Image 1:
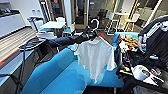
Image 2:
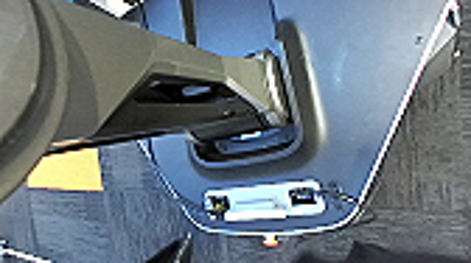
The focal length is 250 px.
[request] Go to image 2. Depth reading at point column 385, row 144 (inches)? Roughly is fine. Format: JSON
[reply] {"estimate_in": 14}
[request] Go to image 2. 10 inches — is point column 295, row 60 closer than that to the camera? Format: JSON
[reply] {"estimate": false}
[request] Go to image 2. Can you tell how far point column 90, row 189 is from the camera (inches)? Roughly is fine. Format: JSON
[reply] {"estimate_in": 45}
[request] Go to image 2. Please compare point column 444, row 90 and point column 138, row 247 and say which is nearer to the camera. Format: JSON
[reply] {"estimate": "point column 444, row 90"}
